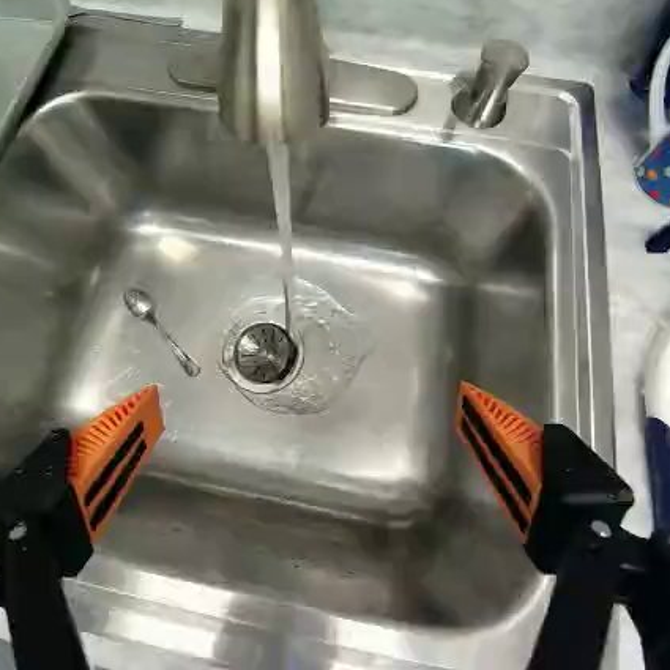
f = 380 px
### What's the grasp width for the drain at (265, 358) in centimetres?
roughly 8.9 centimetres

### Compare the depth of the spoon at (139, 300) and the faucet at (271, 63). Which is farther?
The spoon is deeper.

